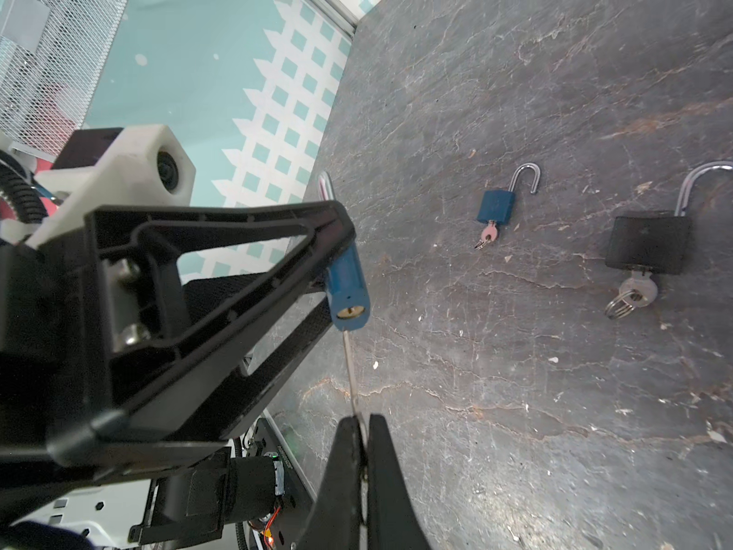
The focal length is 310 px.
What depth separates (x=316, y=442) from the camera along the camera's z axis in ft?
1.230

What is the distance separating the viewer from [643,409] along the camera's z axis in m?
0.165

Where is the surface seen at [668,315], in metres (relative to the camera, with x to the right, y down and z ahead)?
(0.161, 0.020, 0.166)

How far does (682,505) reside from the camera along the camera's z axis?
0.486ft

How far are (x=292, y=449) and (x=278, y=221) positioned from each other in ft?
1.280

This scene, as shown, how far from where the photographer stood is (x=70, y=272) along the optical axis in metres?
0.086

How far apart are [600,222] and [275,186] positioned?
0.593 metres

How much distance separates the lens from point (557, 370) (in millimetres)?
200

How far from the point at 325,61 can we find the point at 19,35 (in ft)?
1.642

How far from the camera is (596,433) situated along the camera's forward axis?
0.178m

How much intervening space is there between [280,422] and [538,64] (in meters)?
0.502

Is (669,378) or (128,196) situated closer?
(128,196)

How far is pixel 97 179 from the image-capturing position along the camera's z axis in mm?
125

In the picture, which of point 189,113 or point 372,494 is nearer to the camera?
point 372,494

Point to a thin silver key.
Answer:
[350,371]

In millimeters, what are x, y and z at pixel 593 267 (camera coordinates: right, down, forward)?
(145, -5, 198)

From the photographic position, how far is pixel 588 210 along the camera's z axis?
207 mm

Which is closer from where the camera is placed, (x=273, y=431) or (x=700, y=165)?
(x=700, y=165)
